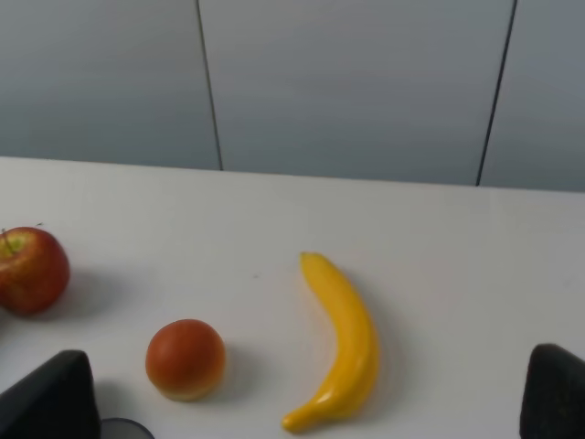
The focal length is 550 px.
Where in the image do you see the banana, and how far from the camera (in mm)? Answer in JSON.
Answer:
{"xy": [343, 343], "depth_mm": 480}

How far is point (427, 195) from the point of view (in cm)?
69.5

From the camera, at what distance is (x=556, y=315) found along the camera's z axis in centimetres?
53.8

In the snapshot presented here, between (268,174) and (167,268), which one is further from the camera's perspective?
(268,174)

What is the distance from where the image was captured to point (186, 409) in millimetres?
469

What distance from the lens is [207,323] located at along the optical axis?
0.541 metres

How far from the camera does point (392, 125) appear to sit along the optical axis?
743 mm

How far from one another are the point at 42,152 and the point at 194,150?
0.793ft

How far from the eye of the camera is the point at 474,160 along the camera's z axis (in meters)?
0.757

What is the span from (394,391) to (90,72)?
581 mm

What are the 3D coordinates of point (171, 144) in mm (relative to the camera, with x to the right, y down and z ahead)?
(-175, -117, 810)

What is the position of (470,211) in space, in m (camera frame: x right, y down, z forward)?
(0.216, -0.014, 0.667)

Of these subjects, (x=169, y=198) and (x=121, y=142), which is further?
(x=121, y=142)

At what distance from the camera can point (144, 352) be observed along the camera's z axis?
0.516 m

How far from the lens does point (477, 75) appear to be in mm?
684

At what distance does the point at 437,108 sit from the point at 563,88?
148mm

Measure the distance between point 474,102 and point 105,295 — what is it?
19.73 inches

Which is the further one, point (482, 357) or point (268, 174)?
point (268, 174)
